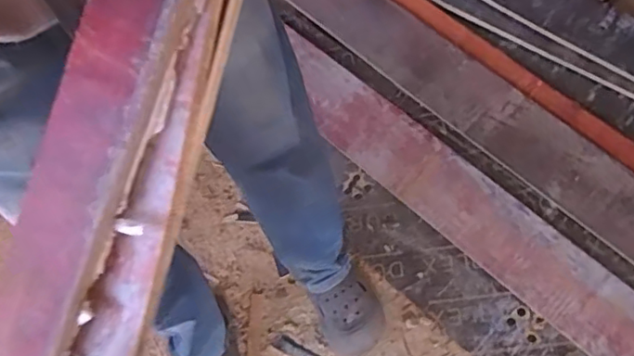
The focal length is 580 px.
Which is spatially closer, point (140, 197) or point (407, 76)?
point (140, 197)

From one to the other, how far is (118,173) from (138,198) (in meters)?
0.03

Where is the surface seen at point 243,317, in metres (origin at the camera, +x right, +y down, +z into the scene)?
(-0.152, 0.295, 1.240)

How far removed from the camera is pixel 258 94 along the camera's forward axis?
0.76 meters

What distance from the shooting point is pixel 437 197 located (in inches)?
48.38

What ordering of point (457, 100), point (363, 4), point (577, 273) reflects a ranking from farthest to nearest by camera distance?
point (363, 4) > point (457, 100) > point (577, 273)

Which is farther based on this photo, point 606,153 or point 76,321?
point 606,153

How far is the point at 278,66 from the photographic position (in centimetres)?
76.2

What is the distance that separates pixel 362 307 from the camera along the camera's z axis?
114.3 cm

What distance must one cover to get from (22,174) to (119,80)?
18.7 centimetres

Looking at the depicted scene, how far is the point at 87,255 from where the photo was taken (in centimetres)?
47.0

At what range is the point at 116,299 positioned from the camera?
19.06 inches

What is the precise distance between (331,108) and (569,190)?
0.56 meters

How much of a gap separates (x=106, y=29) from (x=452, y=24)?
1.08m

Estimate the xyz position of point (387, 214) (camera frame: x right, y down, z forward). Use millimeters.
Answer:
(156, 81, 1267)

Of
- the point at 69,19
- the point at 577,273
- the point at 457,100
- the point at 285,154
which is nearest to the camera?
the point at 69,19

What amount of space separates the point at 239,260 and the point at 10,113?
790 millimetres

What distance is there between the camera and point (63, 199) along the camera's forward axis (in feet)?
1.60

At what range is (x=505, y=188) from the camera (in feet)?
4.06

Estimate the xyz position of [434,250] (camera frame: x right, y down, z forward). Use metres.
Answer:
(0.251, 0.155, 1.213)

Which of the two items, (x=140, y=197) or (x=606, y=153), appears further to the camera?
(x=606, y=153)

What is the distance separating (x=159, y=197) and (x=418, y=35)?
105.6cm

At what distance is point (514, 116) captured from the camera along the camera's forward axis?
4.146 feet
